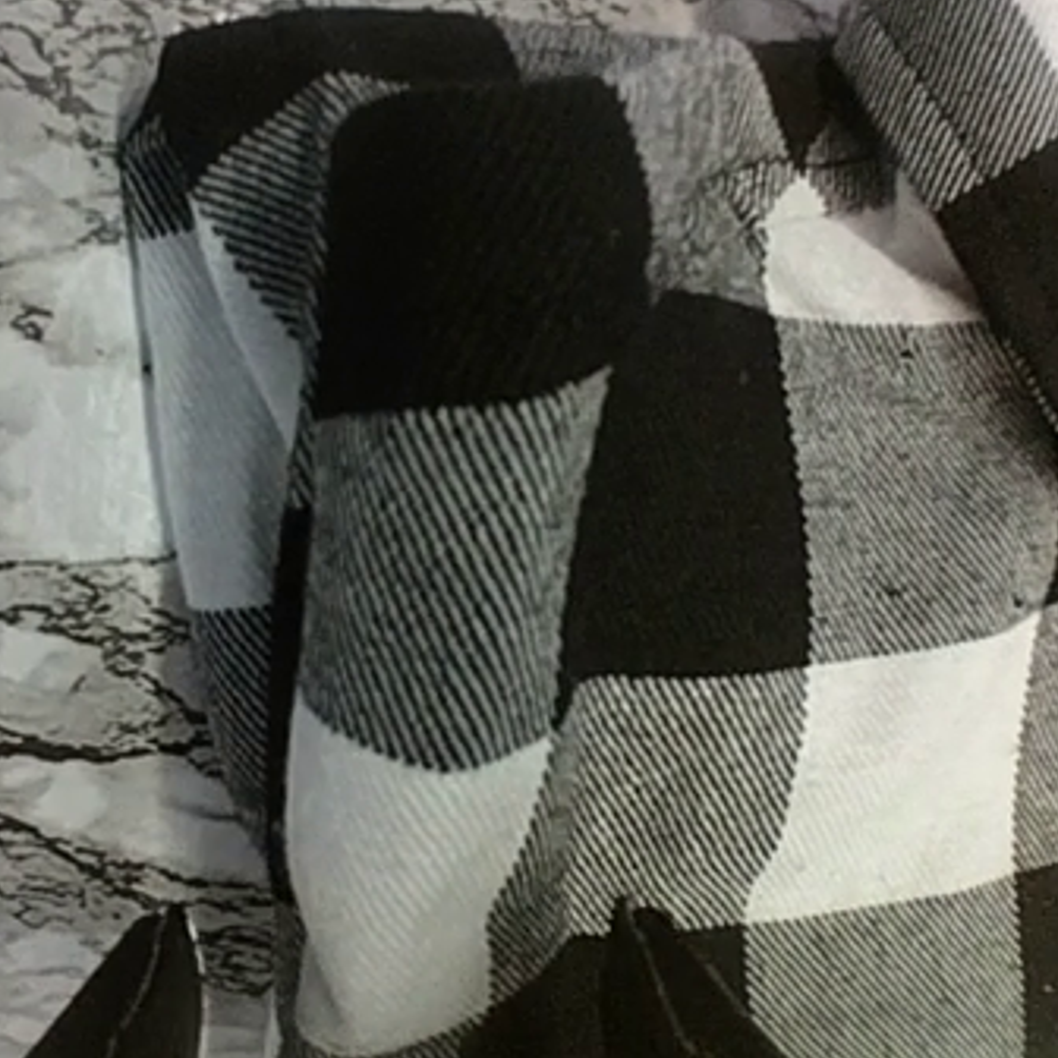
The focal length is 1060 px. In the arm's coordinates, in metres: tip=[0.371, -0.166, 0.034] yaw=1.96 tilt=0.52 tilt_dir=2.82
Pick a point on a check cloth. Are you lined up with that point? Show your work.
Check cloth: at (773, 492)
Where the gripper would land: (401, 964)
Offset right in the image ≈ 0.038 m
Offset up in the image ≈ 0.044 m
Image right, in the arm's axes = (cos(yaw), sin(yaw)) = (cos(1.96), sin(1.96)) = (-0.379, 0.925)
Image up, in the arm's axes = (-sin(yaw), cos(yaw)) = (-0.925, -0.379)
Move = offset right * image right + offset up * image up = 0.038 * (-0.379, 0.925) + 0.044 * (-0.925, -0.379) = (-0.055, 0.018) m
Goal = tip + move = (0.371, -0.166) + (-0.055, 0.018) = (0.316, -0.148) m
Length of the move = sqrt((-0.055)^2 + 0.018^2) = 0.058 m
Lined up (within 0.02 m)? 0.058 >= 0.02, so no
